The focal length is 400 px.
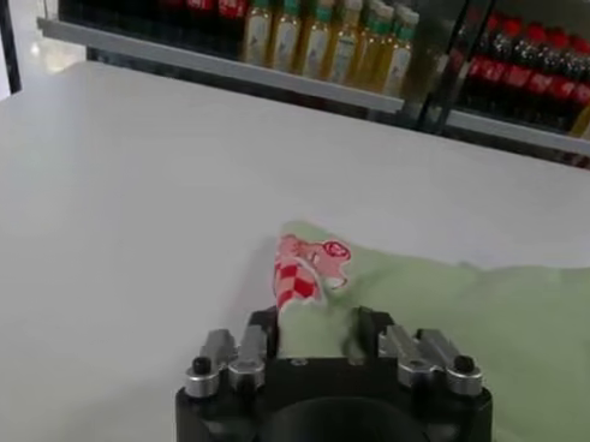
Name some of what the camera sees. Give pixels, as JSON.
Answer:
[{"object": "green cloth", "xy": [488, 323]}]

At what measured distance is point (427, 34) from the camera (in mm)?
963

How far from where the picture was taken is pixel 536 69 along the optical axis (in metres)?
1.041

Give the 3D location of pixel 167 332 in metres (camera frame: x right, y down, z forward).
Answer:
(-0.070, 0.061, 0.216)

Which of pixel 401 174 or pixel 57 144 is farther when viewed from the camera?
pixel 401 174

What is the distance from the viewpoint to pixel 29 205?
27.1 centimetres

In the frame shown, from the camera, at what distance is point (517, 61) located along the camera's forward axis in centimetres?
103.1

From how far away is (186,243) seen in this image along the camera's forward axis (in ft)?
0.917

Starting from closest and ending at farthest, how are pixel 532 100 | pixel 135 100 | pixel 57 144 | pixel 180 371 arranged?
1. pixel 180 371
2. pixel 57 144
3. pixel 135 100
4. pixel 532 100

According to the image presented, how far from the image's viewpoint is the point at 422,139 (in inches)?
22.56

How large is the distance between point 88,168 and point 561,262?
1.447ft

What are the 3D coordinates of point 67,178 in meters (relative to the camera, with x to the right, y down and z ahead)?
(-0.176, -0.033, 0.307)

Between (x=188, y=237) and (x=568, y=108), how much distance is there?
122.1 centimetres

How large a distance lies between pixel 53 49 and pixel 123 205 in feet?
4.224

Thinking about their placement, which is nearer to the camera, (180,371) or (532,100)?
(180,371)

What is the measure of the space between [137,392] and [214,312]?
0.062m

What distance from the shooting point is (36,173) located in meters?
0.303

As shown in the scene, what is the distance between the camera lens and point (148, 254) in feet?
0.858
